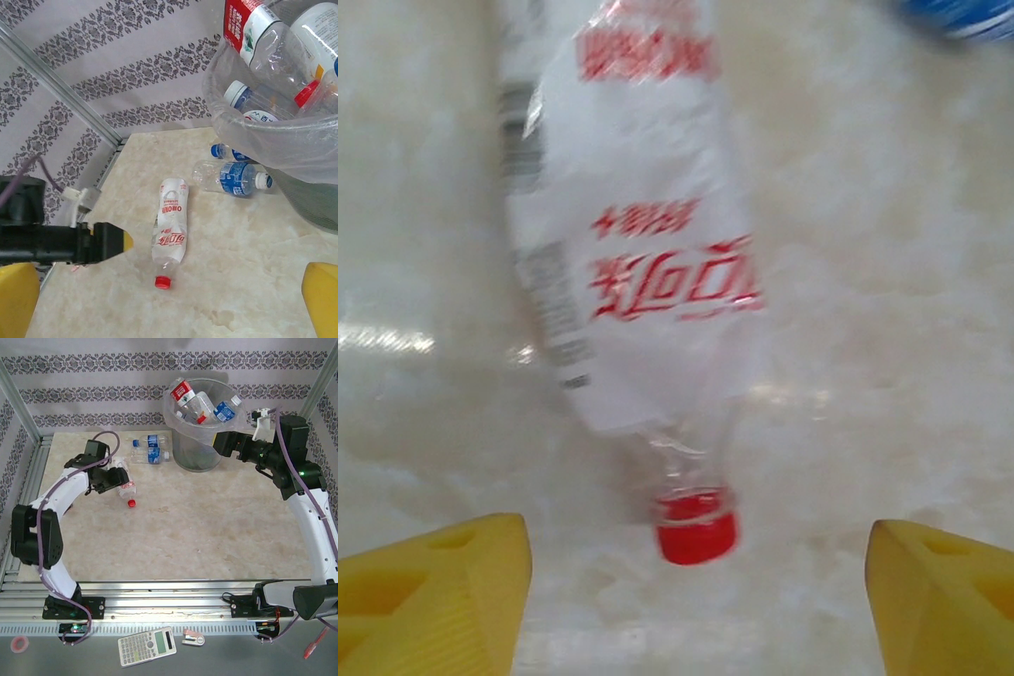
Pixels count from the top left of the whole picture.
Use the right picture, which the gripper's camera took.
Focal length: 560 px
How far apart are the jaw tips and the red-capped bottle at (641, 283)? Approximately 9.4 centimeters
